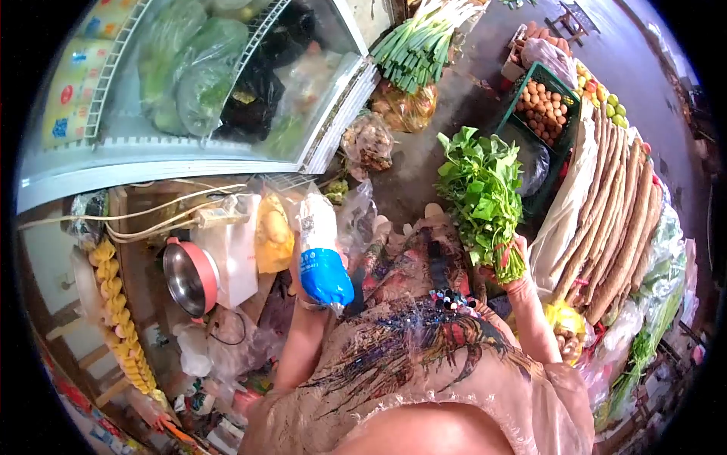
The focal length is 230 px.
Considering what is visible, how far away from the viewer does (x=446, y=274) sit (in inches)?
17.47

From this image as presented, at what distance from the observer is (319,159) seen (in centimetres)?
95.4

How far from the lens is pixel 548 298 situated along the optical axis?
0.435 metres

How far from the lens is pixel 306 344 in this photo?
353mm

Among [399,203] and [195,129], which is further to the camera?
[399,203]

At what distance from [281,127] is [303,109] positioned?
0.135 meters

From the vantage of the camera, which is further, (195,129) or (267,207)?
(267,207)

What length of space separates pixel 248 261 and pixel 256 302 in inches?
9.59

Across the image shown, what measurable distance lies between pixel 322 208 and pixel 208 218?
338mm

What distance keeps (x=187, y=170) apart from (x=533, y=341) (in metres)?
0.857

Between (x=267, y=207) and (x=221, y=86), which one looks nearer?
(x=221, y=86)

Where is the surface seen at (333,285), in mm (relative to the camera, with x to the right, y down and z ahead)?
(-50, 73, 291)

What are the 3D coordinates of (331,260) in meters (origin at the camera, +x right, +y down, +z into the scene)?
(-0.055, 0.043, 0.308)

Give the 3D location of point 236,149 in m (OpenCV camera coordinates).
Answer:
(-0.421, -0.243, 0.603)

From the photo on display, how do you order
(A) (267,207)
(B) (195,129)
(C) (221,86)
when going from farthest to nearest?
1. (A) (267,207)
2. (B) (195,129)
3. (C) (221,86)

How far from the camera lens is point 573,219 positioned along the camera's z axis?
1.339 ft

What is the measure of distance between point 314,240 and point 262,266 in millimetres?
573

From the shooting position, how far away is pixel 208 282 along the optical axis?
21.79 inches

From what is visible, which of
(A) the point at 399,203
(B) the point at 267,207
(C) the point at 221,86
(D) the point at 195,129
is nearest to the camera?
(C) the point at 221,86

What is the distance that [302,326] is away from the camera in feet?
1.186

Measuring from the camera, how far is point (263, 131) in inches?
22.84

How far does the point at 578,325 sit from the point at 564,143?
2.738ft

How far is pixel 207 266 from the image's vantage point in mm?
560
